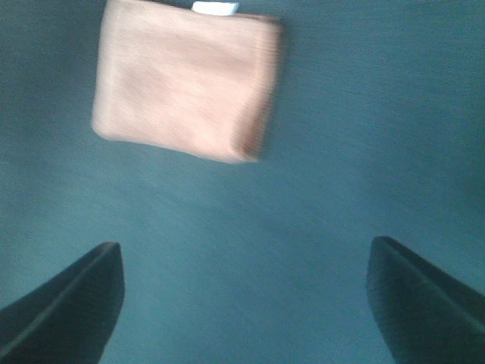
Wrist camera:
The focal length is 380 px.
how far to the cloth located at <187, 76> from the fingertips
Roughly 29.0 cm.
